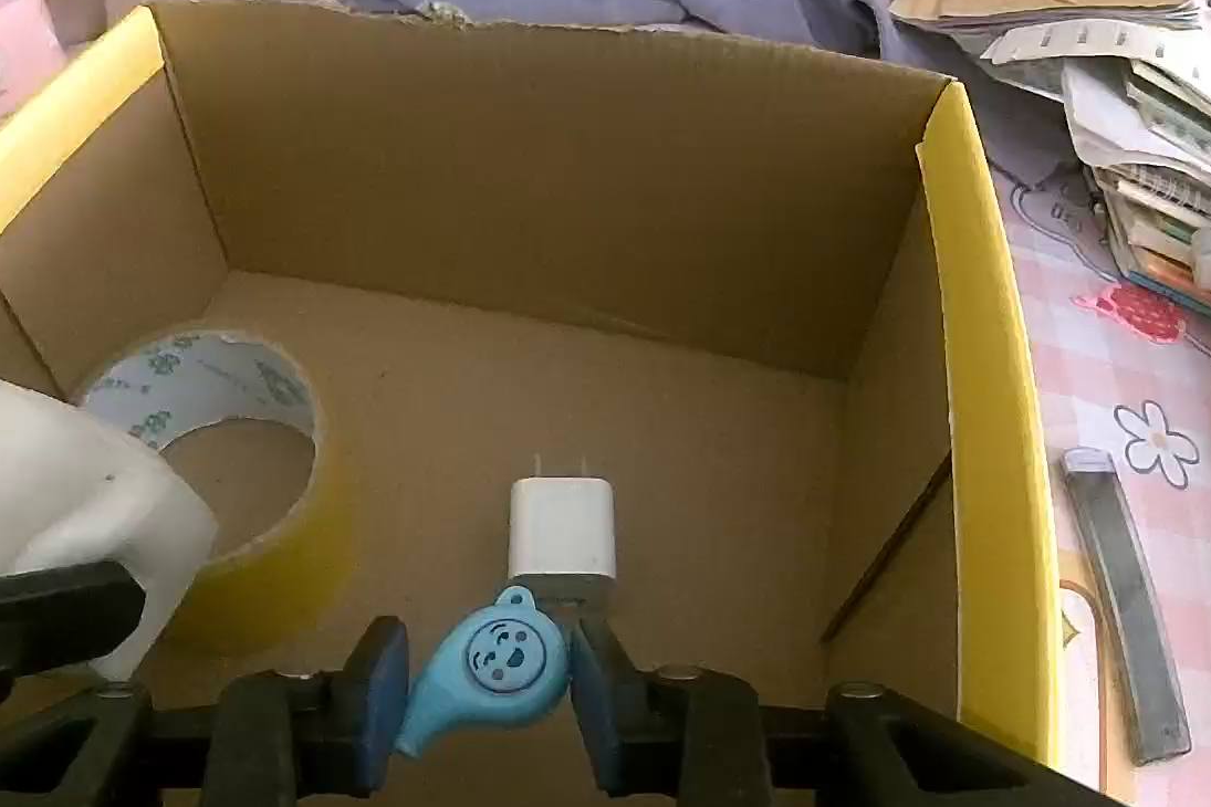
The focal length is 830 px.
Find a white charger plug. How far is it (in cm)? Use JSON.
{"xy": [562, 530], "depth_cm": 20.6}
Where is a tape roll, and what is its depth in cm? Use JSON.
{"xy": [225, 414], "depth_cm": 25.5}
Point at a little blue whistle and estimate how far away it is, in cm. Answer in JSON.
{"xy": [496, 668], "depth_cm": 13.1}
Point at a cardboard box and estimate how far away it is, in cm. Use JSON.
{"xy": [982, 369], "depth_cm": 12.5}
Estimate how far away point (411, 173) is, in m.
0.244
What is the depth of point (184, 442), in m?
0.257
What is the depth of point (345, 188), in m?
0.256
